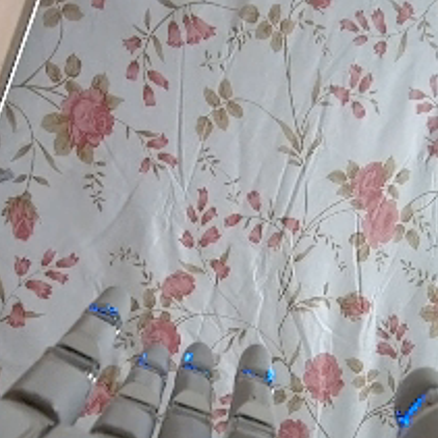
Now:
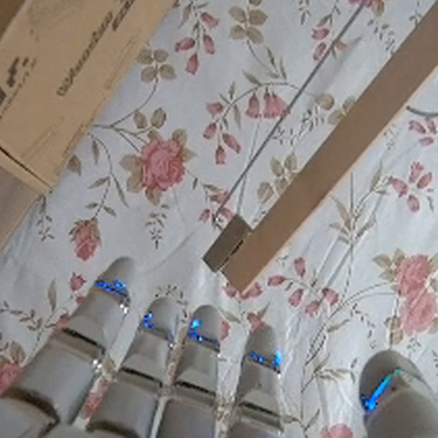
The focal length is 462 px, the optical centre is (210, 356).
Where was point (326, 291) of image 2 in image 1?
[286, 220]
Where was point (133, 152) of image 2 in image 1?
[54, 110]
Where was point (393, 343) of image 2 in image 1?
[361, 260]
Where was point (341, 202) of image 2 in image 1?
[284, 122]
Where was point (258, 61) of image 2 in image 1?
out of view
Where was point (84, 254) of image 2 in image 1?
[22, 234]
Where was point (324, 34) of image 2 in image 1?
out of view
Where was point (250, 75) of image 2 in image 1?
out of view
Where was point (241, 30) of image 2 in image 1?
out of view
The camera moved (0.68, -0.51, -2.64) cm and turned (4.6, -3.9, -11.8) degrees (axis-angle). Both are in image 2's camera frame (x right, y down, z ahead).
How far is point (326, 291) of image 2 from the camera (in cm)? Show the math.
Match in image 1: (286, 220)
Lens distortion: small, but non-square pixels can throw off triangulation
Depth by eye ≈ 62.4 cm
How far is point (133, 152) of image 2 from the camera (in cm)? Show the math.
Match in image 1: (54, 110)
Lens distortion: small, but non-square pixels can throw off triangulation
Depth by eye ≈ 56.5 cm
